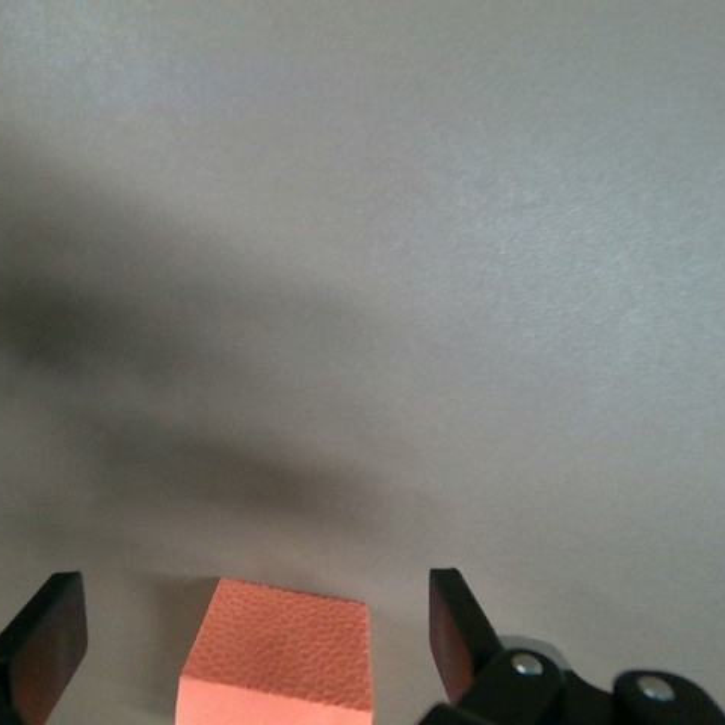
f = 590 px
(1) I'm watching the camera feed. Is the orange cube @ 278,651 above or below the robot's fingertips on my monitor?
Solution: below
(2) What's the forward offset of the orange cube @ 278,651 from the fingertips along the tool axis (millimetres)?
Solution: 25
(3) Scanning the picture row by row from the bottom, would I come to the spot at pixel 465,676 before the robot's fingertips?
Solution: yes
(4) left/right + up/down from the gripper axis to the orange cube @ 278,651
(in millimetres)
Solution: right 5; down 39
